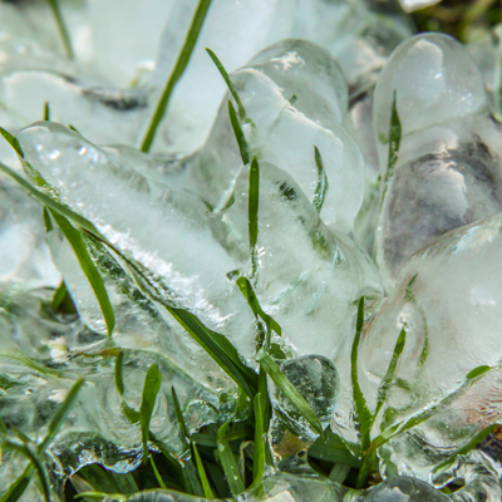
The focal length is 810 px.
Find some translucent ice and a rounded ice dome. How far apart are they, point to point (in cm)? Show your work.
Translucent ice: at (496, 316), depth ≈ 10.9 cm
Rounded ice dome: at (428, 84), depth ≈ 13.9 cm
Gap across the image ≈ 3.8 cm
Depth gap = 13.9 - 10.9 = 3.0 cm
Distance = √(gap across the image² + depth gap²) = √(3.8² + 3.0²) = 4.8 cm
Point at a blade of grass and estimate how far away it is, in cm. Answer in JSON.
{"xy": [178, 314], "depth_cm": 11.7}
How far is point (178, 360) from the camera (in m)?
0.126
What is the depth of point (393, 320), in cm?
11.8
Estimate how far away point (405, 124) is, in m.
0.141
